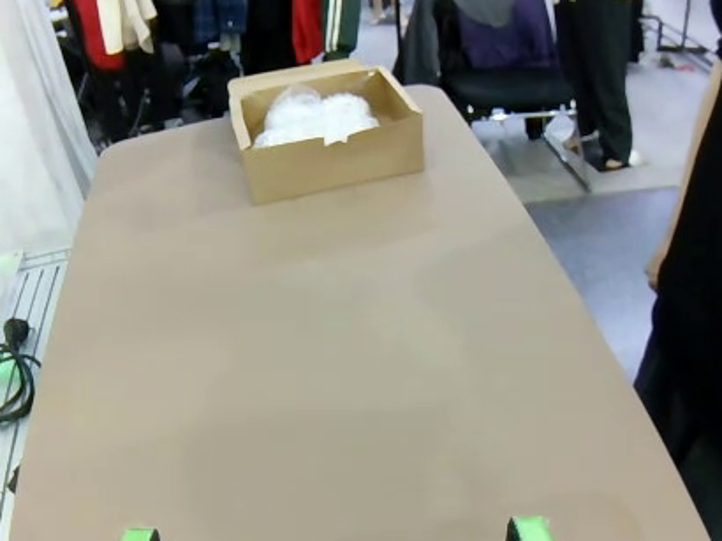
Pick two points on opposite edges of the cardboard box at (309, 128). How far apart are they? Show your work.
Real size ~ 23.7 cm
Edge pixels: (238, 143), (417, 107)
Size in the image = sqrt((417 - 238)**2 + (143 - 107)**2) = 183 px
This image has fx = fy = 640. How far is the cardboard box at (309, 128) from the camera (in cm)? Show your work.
Distance = focal length * real size / size in the image = 640 * 23.7 / 183 = 82.9 cm
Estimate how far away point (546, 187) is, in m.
2.36
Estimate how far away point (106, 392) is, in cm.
64.0
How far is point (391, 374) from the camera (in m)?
0.61
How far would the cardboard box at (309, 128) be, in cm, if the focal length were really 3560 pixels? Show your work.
Distance = focal length * real size / size in the image = 3560 * 23.7 / 183 = 461.0 cm
